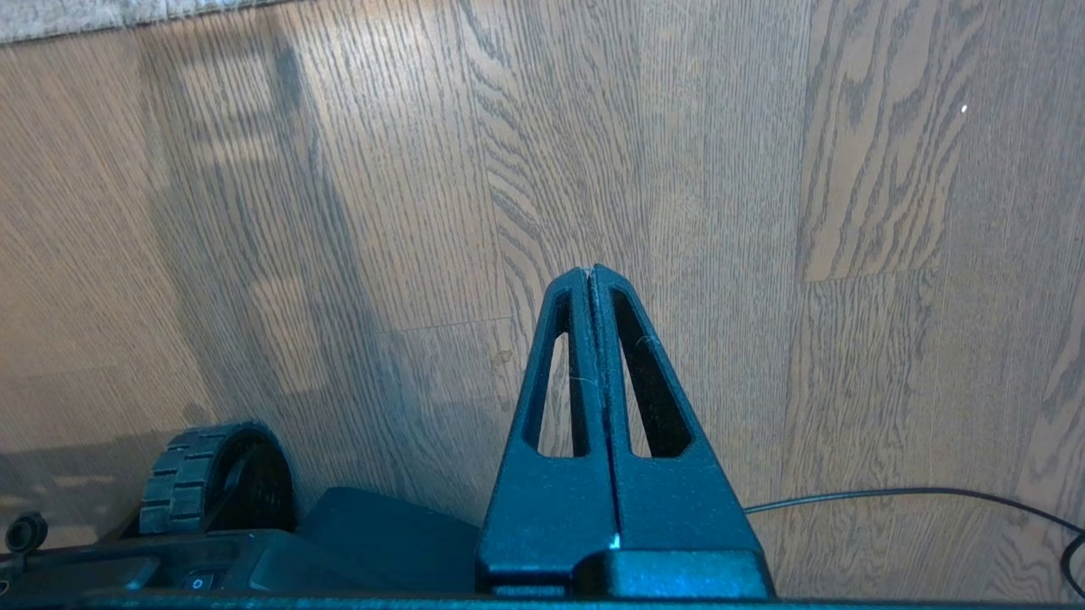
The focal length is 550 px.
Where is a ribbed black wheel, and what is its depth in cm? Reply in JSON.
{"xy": [220, 488], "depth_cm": 45.6}
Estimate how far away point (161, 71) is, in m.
0.413
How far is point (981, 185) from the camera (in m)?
0.444
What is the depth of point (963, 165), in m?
0.436
